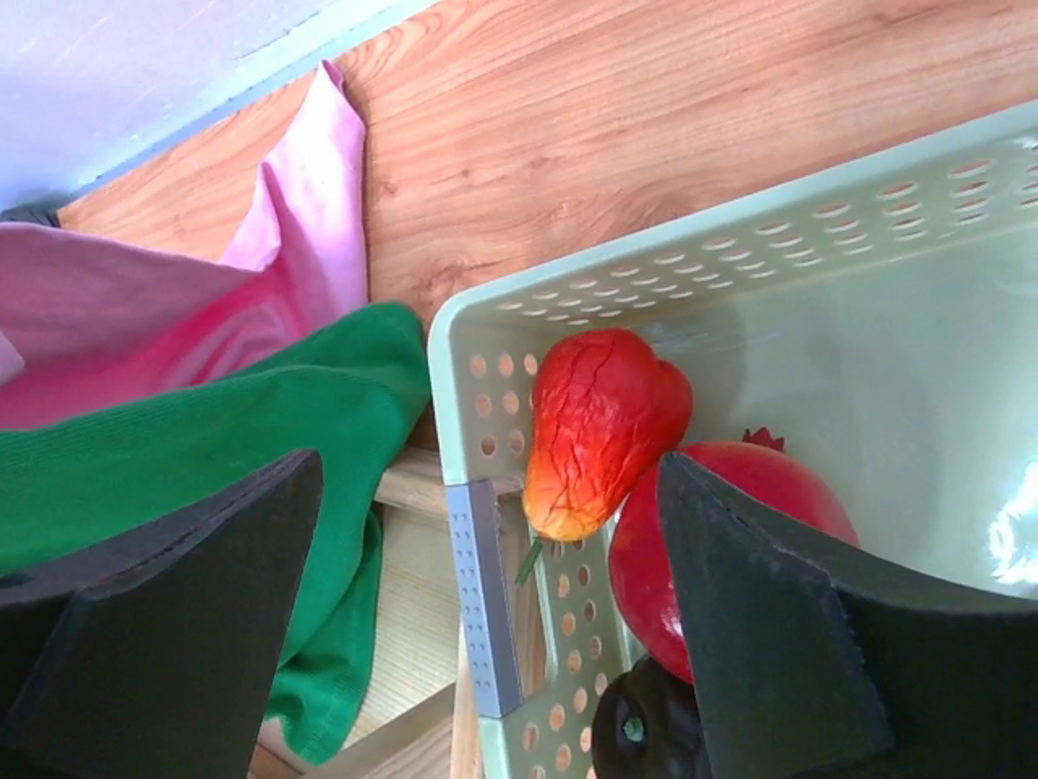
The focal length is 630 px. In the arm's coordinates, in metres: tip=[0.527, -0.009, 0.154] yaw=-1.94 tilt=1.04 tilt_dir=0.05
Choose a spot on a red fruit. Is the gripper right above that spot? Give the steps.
Red fruit: at (763, 471)
Where the gripper would land: (632, 450)
Gap right in the picture ≈ 0.045 m
Gap up in the picture ≈ -0.004 m
Picture right, in the arm's axes = (cos(yaw), sin(yaw)) = (cos(-1.94), sin(-1.94)) = (-0.361, -0.933)
Picture up, in the arm's axes = (-sin(yaw), cos(yaw)) = (0.933, -0.361)
Move = gap right × picture right + gap up × picture up = 0.045 × (-0.361, -0.933) + (-0.004) × (0.933, -0.361) = (-0.020, -0.041) m
New position = tip + move = (0.527, -0.009) + (-0.020, -0.041) = (0.507, -0.050) m
Distance to move = √((-0.020)² + (-0.041)²) = 0.046 m
Lined up (within 0.02 m)? 0.046 ≥ 0.02, so no
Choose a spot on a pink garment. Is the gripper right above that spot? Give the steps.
Pink garment: at (109, 323)
Where the gripper would land: (632, 450)
Gap right in the picture ≈ -0.221 m
Gap up in the picture ≈ 0.053 m
Picture right, in the arm's axes = (cos(yaw), sin(yaw)) = (cos(-1.94), sin(-1.94)) = (-0.361, -0.933)
Picture up, in the arm's axes = (-sin(yaw), cos(yaw)) = (0.933, -0.361)
Move = gap right × picture right + gap up × picture up = -0.221 × (-0.361, -0.933) + 0.053 × (0.933, -0.361) = (0.129, 0.187) m
New position = tip + move = (0.527, -0.009) + (0.129, 0.187) = (0.656, 0.178) m
Distance to move = √(0.129² + 0.187²) = 0.227 m
Lined up (within 0.02 m)? 0.227 ≥ 0.02, so no
